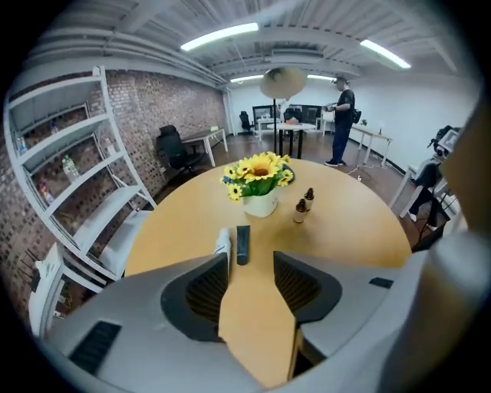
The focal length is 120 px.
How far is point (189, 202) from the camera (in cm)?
45.8
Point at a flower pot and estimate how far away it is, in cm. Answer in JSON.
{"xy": [259, 206], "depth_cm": 33.9}
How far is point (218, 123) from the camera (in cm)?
432.8
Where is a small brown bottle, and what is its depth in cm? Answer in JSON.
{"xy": [301, 210], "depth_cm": 29.5}
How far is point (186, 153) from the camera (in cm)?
216.1
